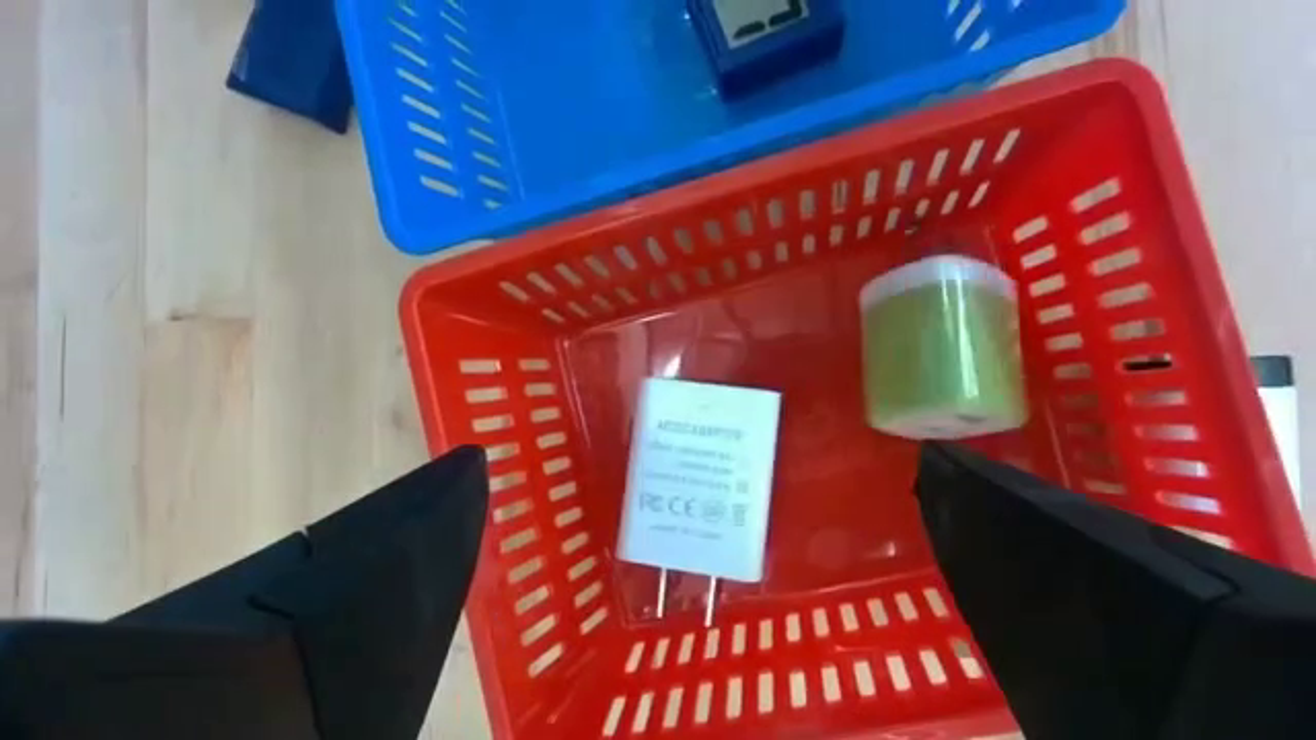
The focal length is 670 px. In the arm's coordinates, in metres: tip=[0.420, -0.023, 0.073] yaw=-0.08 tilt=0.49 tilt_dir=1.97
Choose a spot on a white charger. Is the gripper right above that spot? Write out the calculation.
White charger: pixel (700, 479)
Where the gripper would land: (754, 462)
Error right in the image ≈ -0.014 m
Error up in the image ≈ -0.005 m
Image right, in the arm's axes = (cos(yaw), sin(yaw)) = (cos(-0.08), sin(-0.08)) = (0.997, -0.080)
Image up, in the arm's axes = (-sin(yaw), cos(yaw)) = (0.080, 0.997)
Move = error right × image right + error up × image up = -0.014 × (0.997, -0.080) + (-0.005) × (0.080, 0.997) = (-0.014, -0.004) m
Goal = tip + move = (0.420, -0.023) + (-0.014, -0.004) = (0.406, -0.027) m
Length of the move = √((-0.014)² + (-0.004)²) = 0.015 m
Lined up (within 0.02 m)? 0.015 < 0.02, so yes
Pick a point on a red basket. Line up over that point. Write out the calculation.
Red basket: pixel (1152, 371)
Where the gripper would land: (754, 462)
Error right in the image ≈ 0.082 m
Error up in the image ≈ 0.020 m
Image right, in the arm's axes = (cos(yaw), sin(yaw)) = (cos(-0.08), sin(-0.08)) = (0.997, -0.080)
Image up, in the arm's axes = (-sin(yaw), cos(yaw)) = (0.080, 0.997)
Move = error right × image right + error up × image up = 0.082 × (0.997, -0.080) + 0.020 × (0.080, 0.997) = (0.083, 0.013) m
Goal = tip + move = (0.420, -0.023) + (0.083, 0.013) = (0.503, -0.010) m
Length of the move = √(0.083² + 0.013²) = 0.084 m
Lined up before the move (within 0.02 m)? 0.084 ≥ 0.02, so no
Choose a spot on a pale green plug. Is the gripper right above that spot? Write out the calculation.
Pale green plug: pixel (944, 348)
Where the gripper would land: (754, 462)
Error right in the image ≈ 0.043 m
Error up in the image ≈ 0.027 m
Image right, in the arm's axes = (cos(yaw), sin(yaw)) = (cos(-0.08), sin(-0.08)) = (0.997, -0.080)
Image up, in the arm's axes = (-sin(yaw), cos(yaw)) = (0.080, 0.997)
Move = error right × image right + error up × image up = 0.043 × (0.997, -0.080) + 0.027 × (0.080, 0.997) = (0.045, 0.023) m
Goal = tip + move = (0.420, -0.023) + (0.045, 0.023) = (0.465, 0.000) m
Length of the move = √(0.045² + 0.023²) = 0.051 m
Lined up (within 0.02 m)? 0.051 ≥ 0.02, so no
